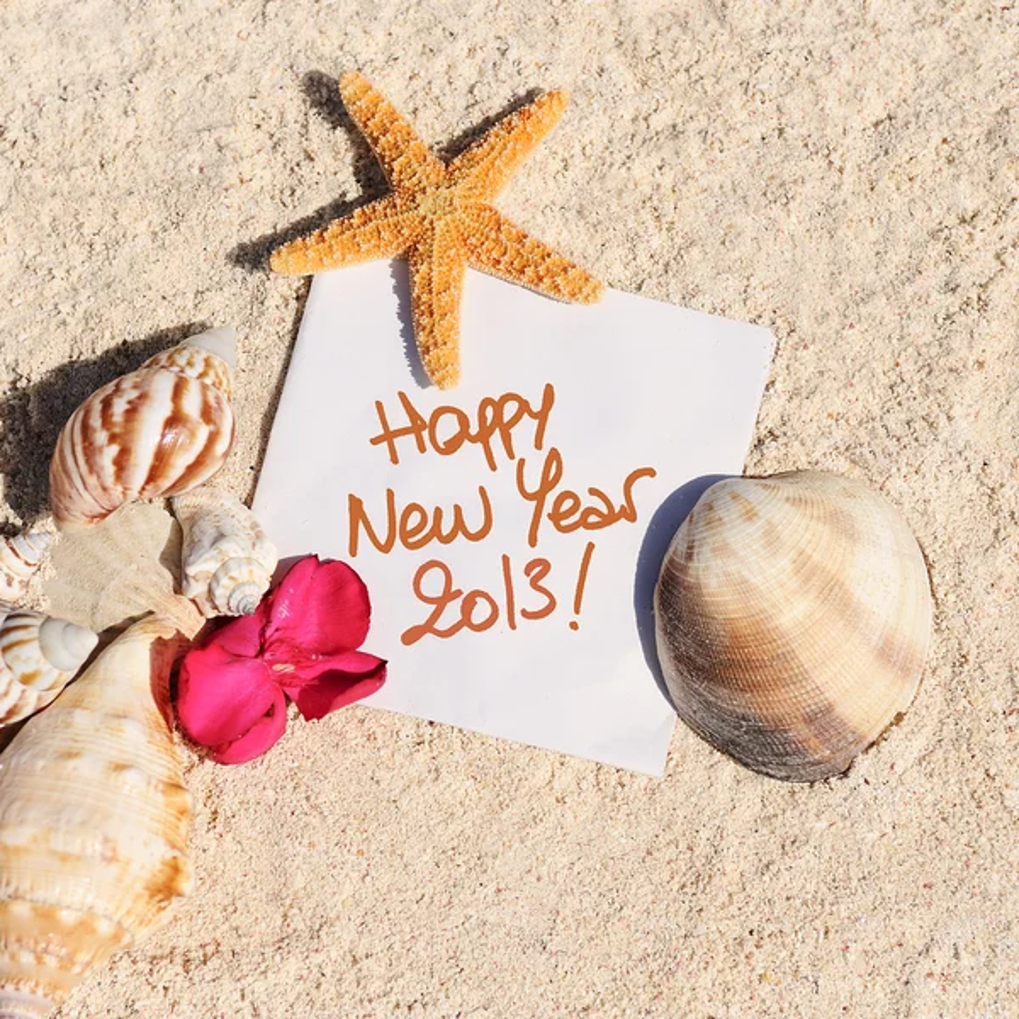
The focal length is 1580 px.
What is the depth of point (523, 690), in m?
0.340
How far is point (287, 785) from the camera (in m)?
0.339
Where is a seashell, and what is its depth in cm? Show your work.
Position in the image: (792, 620)
Endpoints: (788, 780), (795, 474)
Span in pixels = √((795 − 788)² + (780 − 474)²) = 306 px
Real span ≈ 6.3 cm
Depth = focal length × real span ÷ span in pixels = 1580 × 6.3 ÷ 306 = 32.5 cm
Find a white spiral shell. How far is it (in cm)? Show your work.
Position in the image: (146, 432)
Endpoints: (53, 510), (233, 345)
Span in pixels = √((233 − 53)² + (510 − 345)²) = 244 px
Real span ≈ 5.0 cm
Depth = focal length × real span ÷ span in pixels = 1580 × 5.0 ÷ 244 = 32.4 cm
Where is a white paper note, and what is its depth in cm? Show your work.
Position in the image: (520, 491)
Endpoints: (382, 262), (658, 771)
Span in pixels = √((658 − 382)² + (771 − 262)²) = 579 px
Real span ≈ 12.7 cm
Depth = focal length × real span ÷ span in pixels = 1580 × 12.7 ÷ 579 = 34.7 cm
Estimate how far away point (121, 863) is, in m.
0.312
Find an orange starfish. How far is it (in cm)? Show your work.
Position in the image: (440, 219)
Endpoints: (342, 94), (593, 301)
Span in pixels = √((593 − 342)² + (301 − 94)²) = 325 px
Real span ≈ 7.0 cm
Depth = focal length × real span ÷ span in pixels = 1580 × 7.0 ÷ 325 = 34.0 cm
